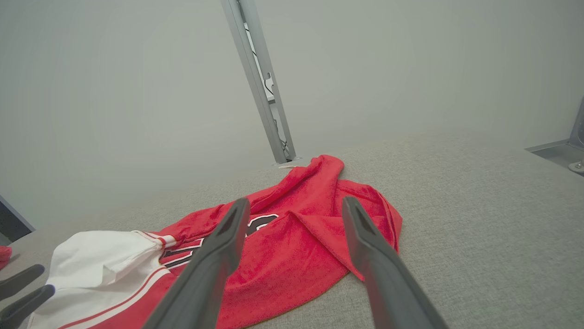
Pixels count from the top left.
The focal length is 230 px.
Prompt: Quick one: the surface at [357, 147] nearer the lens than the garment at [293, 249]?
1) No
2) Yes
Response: 1)

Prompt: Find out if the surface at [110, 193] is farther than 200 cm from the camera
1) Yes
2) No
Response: 2)

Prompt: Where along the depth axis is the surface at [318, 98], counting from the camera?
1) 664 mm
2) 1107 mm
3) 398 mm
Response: 1)

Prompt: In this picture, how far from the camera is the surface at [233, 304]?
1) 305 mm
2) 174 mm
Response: 2)

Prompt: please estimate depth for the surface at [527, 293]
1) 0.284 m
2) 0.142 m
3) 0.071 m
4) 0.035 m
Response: 2)

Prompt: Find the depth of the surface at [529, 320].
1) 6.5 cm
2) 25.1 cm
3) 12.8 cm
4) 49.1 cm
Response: 3)

